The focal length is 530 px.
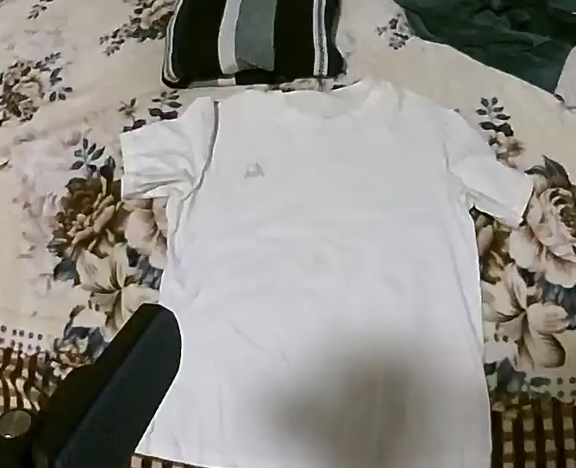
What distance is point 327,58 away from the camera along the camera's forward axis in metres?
0.975

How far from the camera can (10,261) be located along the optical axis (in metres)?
0.811

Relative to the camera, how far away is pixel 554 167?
880 mm

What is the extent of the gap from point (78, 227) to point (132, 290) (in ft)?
0.503

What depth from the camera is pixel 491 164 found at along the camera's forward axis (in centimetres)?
88.1

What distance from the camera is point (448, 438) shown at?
0.683 m

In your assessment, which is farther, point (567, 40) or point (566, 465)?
point (567, 40)

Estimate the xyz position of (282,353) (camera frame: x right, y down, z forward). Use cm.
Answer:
(-1.1, 17.1, 74.7)

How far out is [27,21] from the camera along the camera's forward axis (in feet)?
3.577

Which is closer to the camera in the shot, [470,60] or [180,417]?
[180,417]

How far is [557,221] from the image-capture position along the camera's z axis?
2.719 ft

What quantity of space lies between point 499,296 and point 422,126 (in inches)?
13.34

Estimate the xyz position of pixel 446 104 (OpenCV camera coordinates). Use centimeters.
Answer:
(29.7, -24.3, 94.9)

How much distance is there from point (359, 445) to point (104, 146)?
0.653m

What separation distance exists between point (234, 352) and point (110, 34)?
2.400 feet

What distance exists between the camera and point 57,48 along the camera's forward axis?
40.98 inches

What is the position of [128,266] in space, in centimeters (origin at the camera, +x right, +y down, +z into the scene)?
(-25.3, 5.5, 80.9)

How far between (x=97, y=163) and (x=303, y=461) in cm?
59.7

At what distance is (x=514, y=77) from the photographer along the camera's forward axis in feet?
3.214

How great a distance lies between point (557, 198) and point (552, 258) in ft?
0.395
